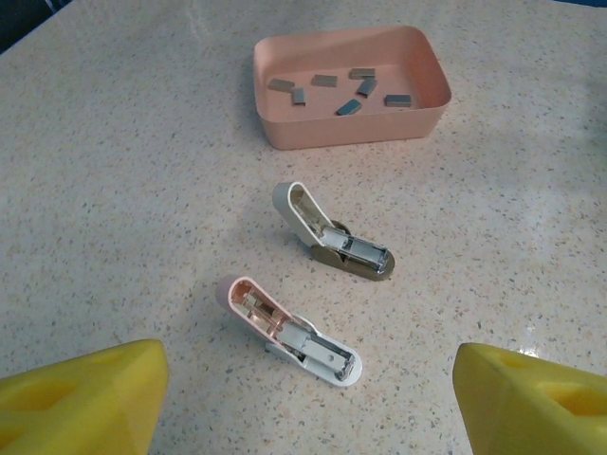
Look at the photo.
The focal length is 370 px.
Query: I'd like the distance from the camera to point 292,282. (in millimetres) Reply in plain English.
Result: The z-distance from the camera to point 292,282 is 292 millimetres.
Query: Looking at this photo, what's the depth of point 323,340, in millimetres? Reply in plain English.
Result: Point 323,340 sits 248 millimetres from the camera.
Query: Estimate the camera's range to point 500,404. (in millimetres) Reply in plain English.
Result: The camera is separated from point 500,404 by 72 millimetres.
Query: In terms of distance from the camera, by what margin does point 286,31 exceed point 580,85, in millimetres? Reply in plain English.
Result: How much farther point 286,31 is than point 580,85 from the camera: 68 millimetres.
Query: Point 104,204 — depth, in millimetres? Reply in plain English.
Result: The estimated depth of point 104,204 from the camera is 337 millimetres.
